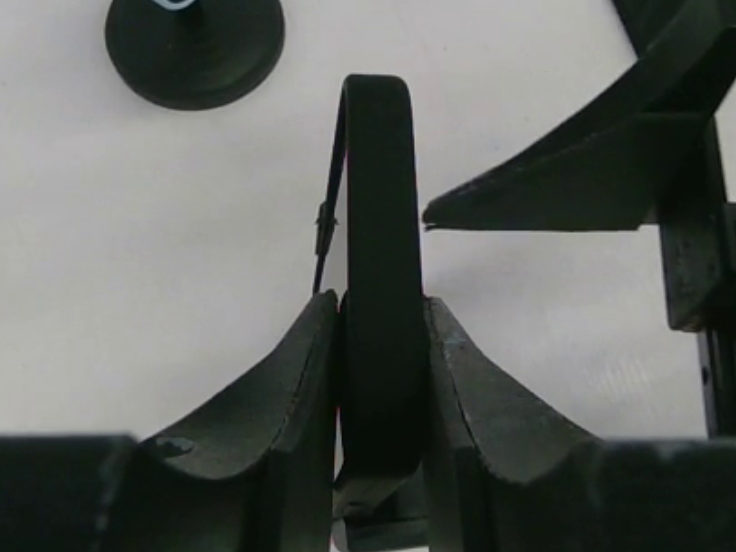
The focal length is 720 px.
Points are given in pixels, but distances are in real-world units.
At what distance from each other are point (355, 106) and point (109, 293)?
0.300m

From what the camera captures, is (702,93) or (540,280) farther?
(540,280)

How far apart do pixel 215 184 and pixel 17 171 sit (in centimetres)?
11.9

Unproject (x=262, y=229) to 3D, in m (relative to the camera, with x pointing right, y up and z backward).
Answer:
(-0.061, 0.027, -0.416)

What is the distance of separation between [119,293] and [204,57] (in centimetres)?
15.0

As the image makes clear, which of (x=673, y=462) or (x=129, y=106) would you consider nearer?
(x=673, y=462)

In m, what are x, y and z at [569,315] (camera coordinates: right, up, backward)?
(0.115, -0.022, -0.403)

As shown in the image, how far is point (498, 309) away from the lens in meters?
0.404

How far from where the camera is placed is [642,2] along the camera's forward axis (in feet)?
1.480

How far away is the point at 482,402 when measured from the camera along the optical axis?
9.1cm

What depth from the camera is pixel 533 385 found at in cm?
39.3

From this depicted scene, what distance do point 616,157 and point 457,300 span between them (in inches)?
8.30

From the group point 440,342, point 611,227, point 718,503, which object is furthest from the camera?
point 611,227

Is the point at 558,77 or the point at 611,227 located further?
the point at 558,77

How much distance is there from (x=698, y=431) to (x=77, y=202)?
37.4 cm

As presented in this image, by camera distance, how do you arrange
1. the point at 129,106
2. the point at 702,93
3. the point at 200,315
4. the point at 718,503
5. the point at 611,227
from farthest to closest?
the point at 129,106 → the point at 200,315 → the point at 611,227 → the point at 702,93 → the point at 718,503

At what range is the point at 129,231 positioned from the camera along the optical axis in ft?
1.363

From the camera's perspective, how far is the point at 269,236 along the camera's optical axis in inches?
16.34

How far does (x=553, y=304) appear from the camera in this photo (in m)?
0.405

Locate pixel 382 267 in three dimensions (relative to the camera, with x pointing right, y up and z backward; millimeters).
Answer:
(3, 2, -131)

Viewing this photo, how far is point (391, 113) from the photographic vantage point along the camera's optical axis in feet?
0.478

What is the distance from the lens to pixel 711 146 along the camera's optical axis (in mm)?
194

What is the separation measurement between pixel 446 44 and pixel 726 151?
0.615 ft
